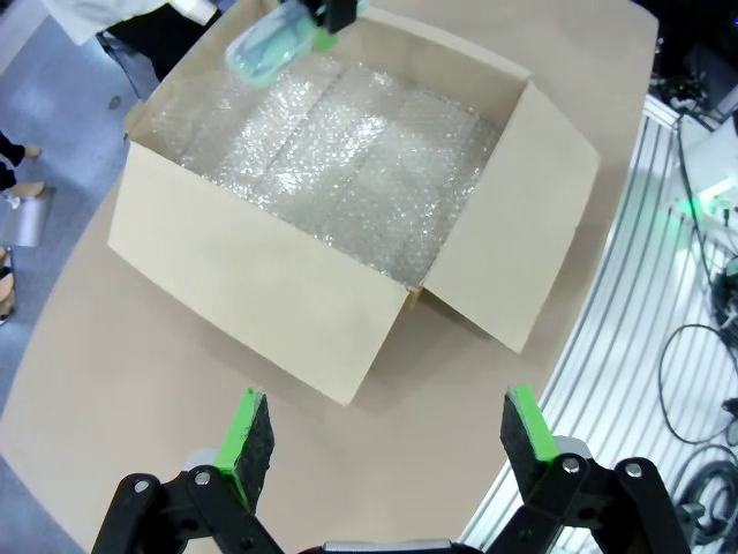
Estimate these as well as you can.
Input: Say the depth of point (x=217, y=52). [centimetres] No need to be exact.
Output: I'd say 44 cm.
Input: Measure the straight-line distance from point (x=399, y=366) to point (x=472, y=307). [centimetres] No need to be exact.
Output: Estimated: 12 cm.
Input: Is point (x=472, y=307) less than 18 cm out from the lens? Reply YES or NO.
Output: NO
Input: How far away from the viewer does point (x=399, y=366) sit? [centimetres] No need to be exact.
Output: About 42 cm.
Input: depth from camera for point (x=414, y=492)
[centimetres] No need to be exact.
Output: I'd estimate 39 cm.
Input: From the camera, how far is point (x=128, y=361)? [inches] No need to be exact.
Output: Close to 17 in.
